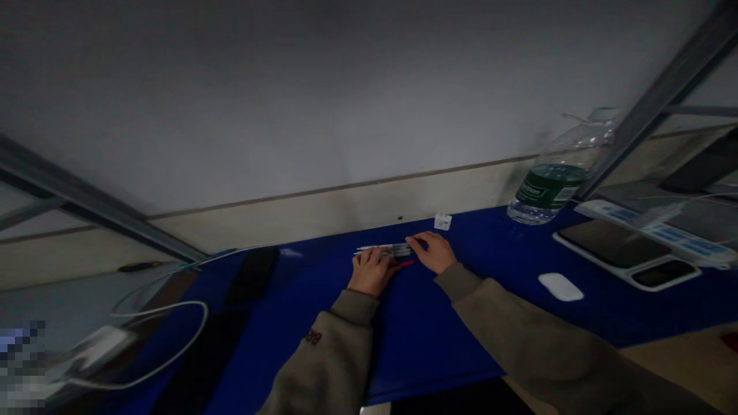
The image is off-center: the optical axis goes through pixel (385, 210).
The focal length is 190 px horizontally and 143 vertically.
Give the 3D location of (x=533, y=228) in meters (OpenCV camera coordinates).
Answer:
(0.417, 0.068, 0.528)

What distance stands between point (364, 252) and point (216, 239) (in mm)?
433

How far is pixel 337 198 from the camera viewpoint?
0.47 meters

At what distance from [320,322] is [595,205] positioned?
73.9cm

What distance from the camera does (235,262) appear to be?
1.691 ft

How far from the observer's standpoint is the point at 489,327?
26.9 cm

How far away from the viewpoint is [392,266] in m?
0.40

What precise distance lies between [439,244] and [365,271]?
0.522ft

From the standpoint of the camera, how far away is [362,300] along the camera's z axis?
0.32 metres

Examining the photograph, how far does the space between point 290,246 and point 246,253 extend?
0.12 metres

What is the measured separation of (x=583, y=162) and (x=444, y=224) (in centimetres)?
30.9

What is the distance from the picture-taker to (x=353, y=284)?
358mm

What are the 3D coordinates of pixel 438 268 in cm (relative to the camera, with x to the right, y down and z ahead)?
(9.8, 14.1, 34.3)

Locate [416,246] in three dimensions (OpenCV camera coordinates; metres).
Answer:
(0.066, 0.101, 0.388)

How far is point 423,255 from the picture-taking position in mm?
373

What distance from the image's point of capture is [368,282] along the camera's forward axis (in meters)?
0.34

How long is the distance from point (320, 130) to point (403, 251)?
389 mm

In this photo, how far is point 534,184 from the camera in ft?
1.45
